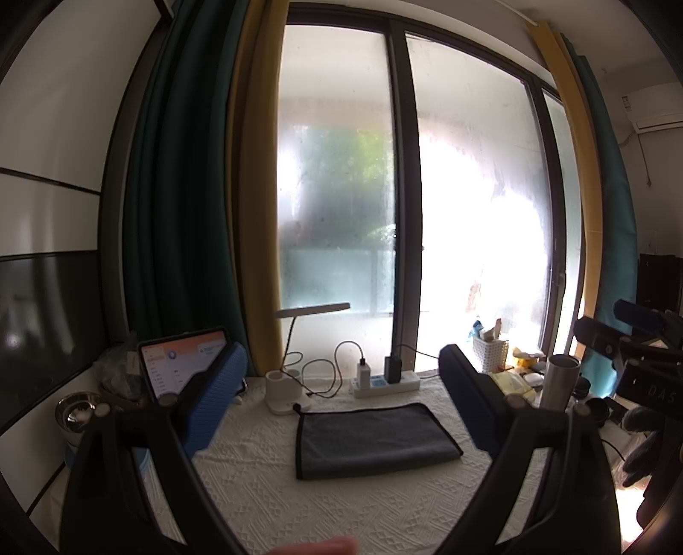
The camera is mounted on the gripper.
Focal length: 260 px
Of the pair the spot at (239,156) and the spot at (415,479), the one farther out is the spot at (239,156).
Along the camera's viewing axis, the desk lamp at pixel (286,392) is 589 mm out.
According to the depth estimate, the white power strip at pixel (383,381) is 667 mm from the camera.
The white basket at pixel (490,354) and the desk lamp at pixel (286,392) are 584 mm apart.
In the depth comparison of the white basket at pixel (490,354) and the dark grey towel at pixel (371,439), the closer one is the dark grey towel.
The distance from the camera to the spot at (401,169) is 797 mm.
